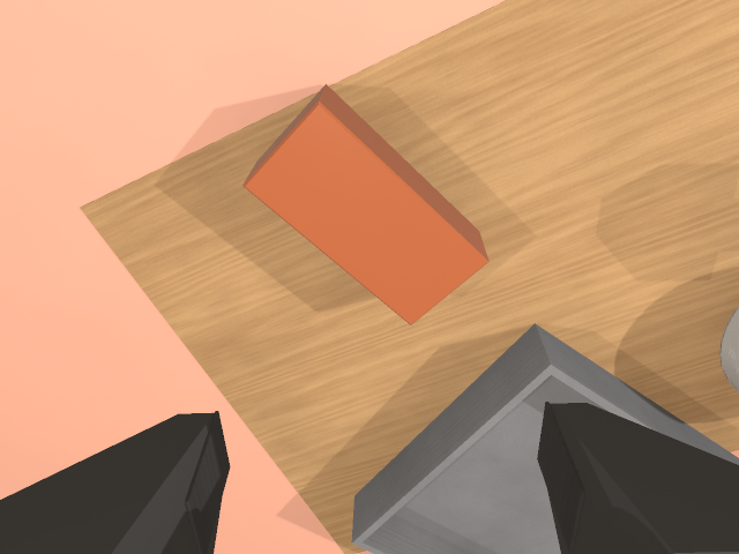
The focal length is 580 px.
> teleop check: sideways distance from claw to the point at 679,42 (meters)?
right 0.105m
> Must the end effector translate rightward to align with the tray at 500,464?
yes
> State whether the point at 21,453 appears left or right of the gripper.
left
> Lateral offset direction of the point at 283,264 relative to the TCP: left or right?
left
